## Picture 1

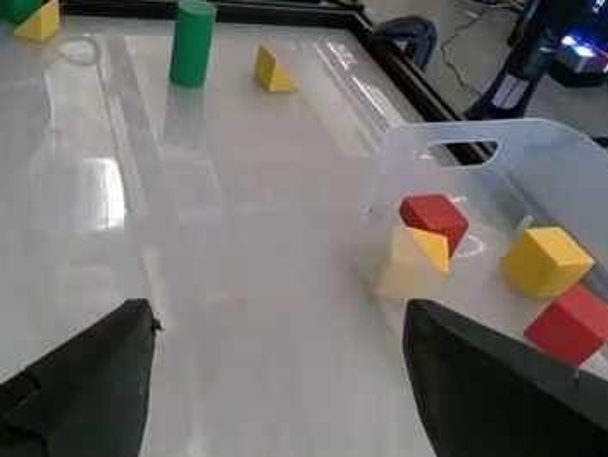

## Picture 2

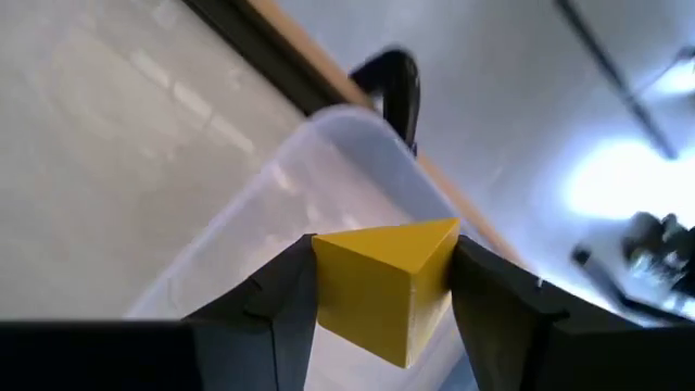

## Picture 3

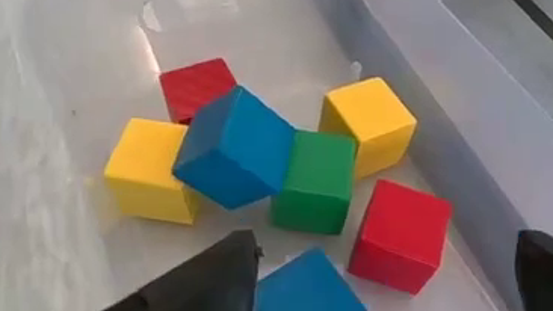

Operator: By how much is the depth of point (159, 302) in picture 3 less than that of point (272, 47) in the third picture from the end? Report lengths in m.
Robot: 0.478 metres
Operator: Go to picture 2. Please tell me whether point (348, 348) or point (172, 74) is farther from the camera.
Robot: point (348, 348)
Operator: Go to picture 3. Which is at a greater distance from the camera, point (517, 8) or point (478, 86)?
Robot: point (517, 8)
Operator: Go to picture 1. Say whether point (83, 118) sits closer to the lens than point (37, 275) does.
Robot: no
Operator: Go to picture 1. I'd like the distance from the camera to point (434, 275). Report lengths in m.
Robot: approx. 0.313 metres
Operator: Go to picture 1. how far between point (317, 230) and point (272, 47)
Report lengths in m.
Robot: approx. 0.258 metres
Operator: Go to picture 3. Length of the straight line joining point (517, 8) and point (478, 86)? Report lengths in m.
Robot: approx. 1.606 metres
